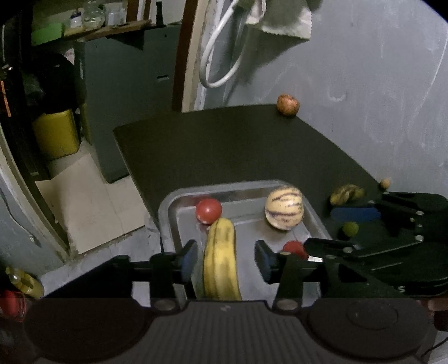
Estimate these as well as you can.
(1) position of the striped melon wrt camera, x right, y up, z backward, units millimetres?
Solution: [63, -16, -230]
(2) Hey, could you tell me where the reddish apple sits relative to the gripper camera? Give me x, y, z in millimetres, with the axes defined as x right, y up, z backward.
Solution: [157, 235, -494]
